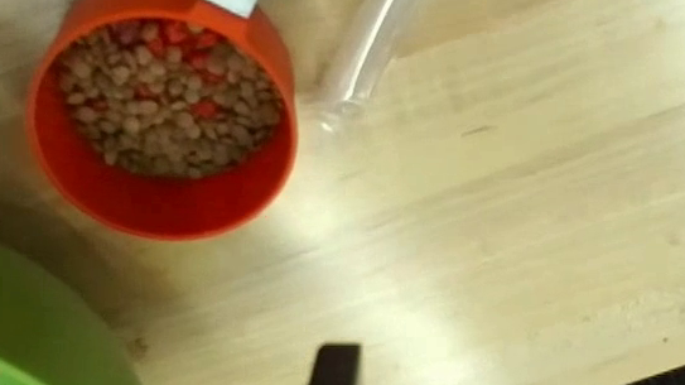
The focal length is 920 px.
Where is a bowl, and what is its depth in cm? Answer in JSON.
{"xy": [163, 208], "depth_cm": 28.9}
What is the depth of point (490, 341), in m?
0.377
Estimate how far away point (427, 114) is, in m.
0.306
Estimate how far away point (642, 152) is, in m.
0.328
